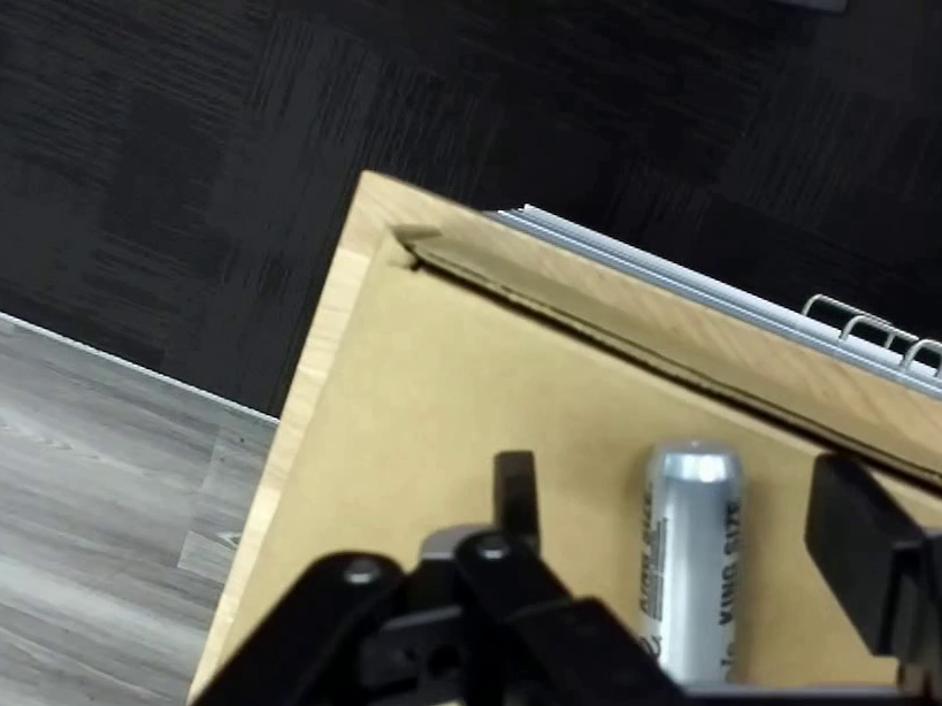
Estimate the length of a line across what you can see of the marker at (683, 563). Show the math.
Physical span: about 1.9 cm
Edges: (643, 562), (736, 565)
Apparent span = sqrt((736 - 643)^2 + (565 - 562)^2) = 93 px
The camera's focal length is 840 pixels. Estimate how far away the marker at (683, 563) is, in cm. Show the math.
Depth = focal length * physical span / apparent span = 840 * 1.9 / 93 = 17.2 cm
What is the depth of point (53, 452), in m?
1.18
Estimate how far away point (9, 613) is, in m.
1.25
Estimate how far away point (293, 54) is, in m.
1.05
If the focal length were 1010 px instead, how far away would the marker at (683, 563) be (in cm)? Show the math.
Depth = focal length * physical span / apparent span = 1010 * 1.9 / 93 = 20.6 cm
